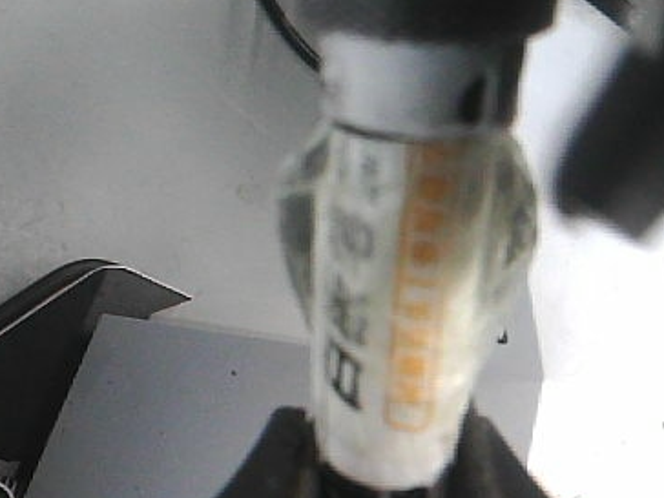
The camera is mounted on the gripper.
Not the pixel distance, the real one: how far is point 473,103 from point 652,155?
22 mm
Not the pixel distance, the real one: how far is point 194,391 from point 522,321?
340 mm
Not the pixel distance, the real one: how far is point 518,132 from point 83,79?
804 mm
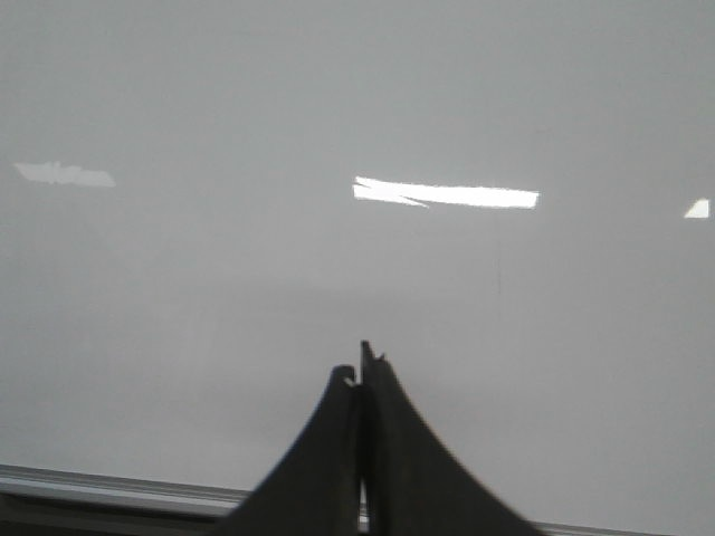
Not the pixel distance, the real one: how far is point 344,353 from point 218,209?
126 mm
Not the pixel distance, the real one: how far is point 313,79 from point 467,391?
222 mm
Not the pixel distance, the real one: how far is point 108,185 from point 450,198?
227 mm
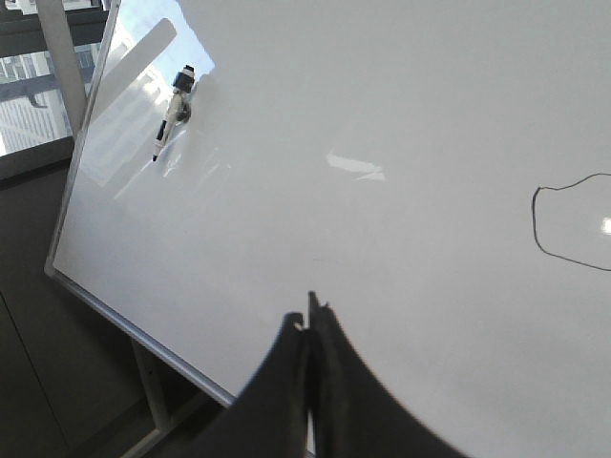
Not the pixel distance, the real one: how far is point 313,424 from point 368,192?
407 mm
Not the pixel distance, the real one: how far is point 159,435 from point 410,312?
1037 mm
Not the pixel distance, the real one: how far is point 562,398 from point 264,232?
338 mm
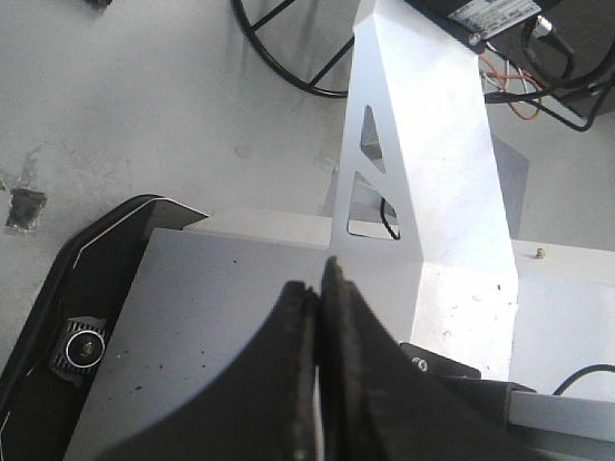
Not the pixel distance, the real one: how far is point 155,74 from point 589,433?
1044 mm
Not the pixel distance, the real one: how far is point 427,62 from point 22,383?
726 mm
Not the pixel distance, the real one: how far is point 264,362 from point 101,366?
805 mm
